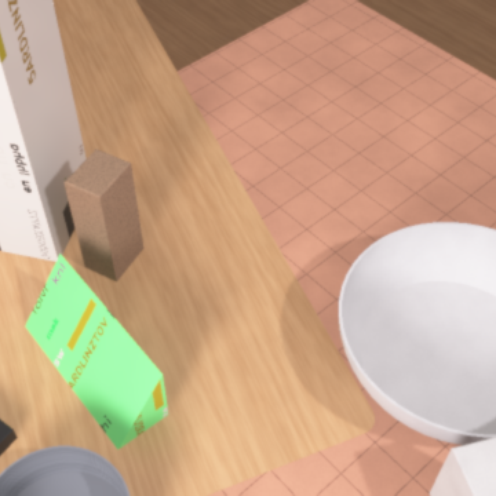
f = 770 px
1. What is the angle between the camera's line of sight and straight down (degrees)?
39°.
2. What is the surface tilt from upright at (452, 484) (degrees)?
0°.
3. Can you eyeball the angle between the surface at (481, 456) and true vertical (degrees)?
90°.
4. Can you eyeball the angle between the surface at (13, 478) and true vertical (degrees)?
2°.
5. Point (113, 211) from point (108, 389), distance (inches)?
4 inches.
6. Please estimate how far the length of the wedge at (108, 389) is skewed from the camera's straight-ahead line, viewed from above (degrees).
40°.
